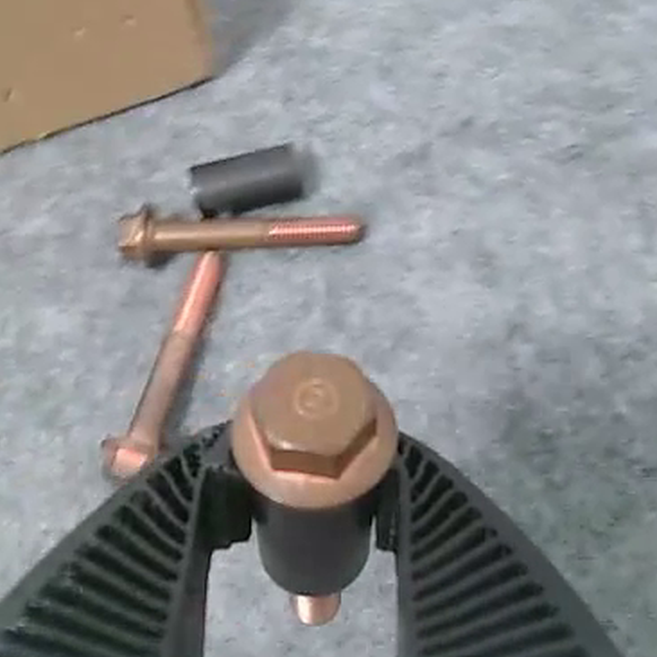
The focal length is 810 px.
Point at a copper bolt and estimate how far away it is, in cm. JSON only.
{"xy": [128, 453], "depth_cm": 22.0}
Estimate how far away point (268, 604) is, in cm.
21.3
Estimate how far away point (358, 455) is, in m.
0.111
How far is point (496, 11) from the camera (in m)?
0.300
